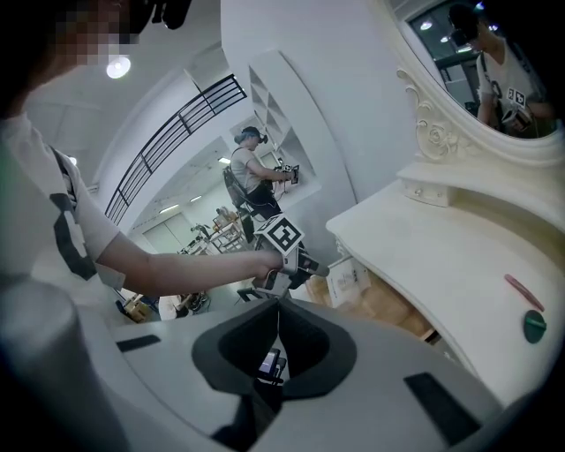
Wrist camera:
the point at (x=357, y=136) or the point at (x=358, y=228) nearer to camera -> point at (x=358, y=228)
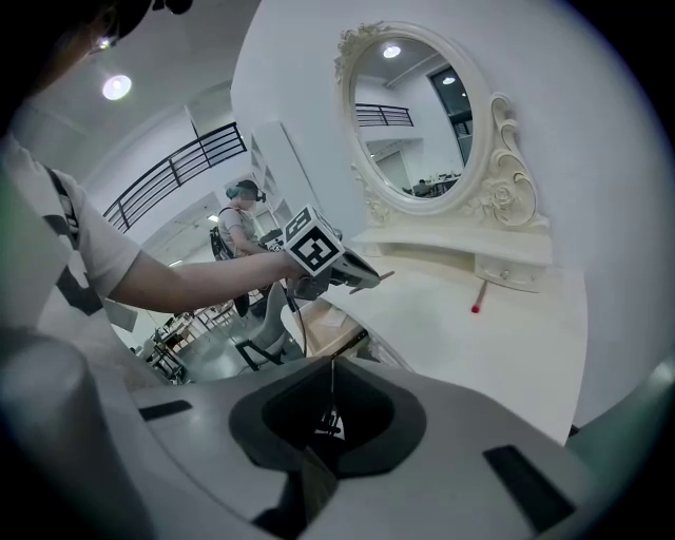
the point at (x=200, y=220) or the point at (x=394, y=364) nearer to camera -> point at (x=394, y=364)
